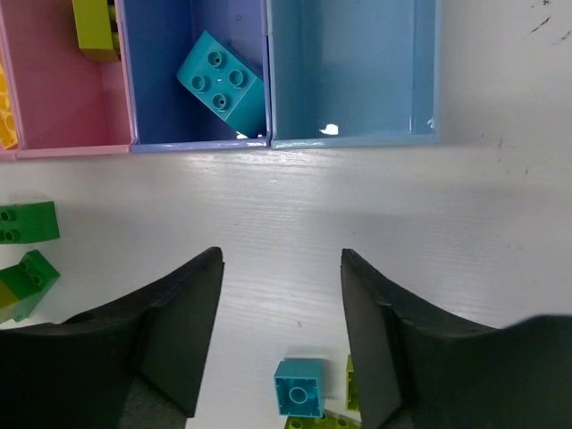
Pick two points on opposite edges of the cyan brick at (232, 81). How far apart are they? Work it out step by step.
Physical size: about 3.3 cm
Opposite edges: (208, 109), (247, 65)
Apparent size = sqrt((247 - 208)^2 + (109 - 65)^2) = 59 px
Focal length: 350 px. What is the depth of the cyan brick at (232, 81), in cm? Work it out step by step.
Distance from the camera = focal length * physical size / apparent size = 350 * 3.3 / 59 = 19.6 cm
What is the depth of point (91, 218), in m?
0.281
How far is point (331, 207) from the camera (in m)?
0.237
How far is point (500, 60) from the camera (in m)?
0.201
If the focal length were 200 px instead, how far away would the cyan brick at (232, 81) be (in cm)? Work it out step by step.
Distance from the camera = focal length * physical size / apparent size = 200 * 3.3 / 59 = 11.2 cm
